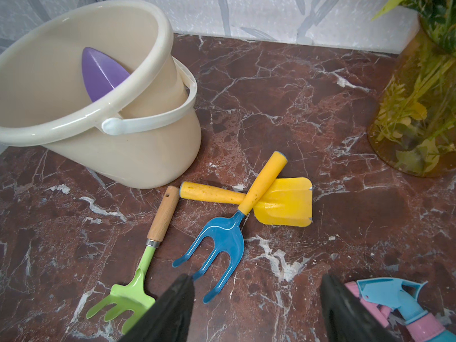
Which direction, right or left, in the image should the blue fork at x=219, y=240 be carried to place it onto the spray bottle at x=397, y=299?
right
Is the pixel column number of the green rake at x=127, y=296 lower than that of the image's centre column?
yes
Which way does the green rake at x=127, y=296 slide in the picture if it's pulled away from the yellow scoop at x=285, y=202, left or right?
left
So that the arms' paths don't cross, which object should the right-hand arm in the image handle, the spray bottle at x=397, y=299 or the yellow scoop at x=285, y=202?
the spray bottle
